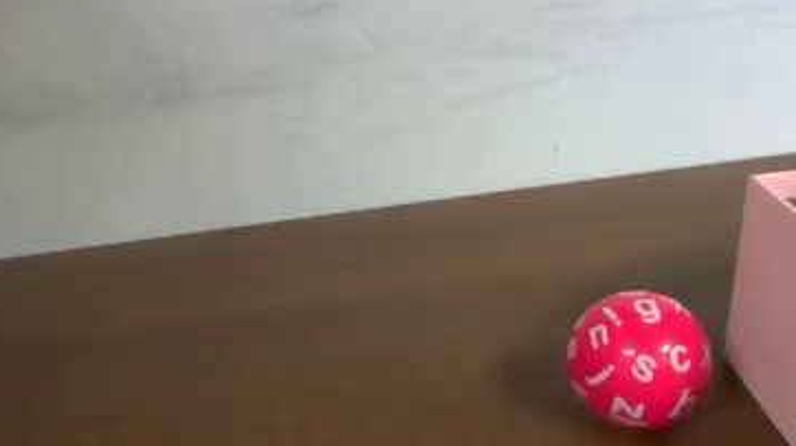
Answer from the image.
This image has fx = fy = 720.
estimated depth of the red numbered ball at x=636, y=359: 31.7 cm.
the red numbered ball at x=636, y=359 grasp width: 6.4 cm.
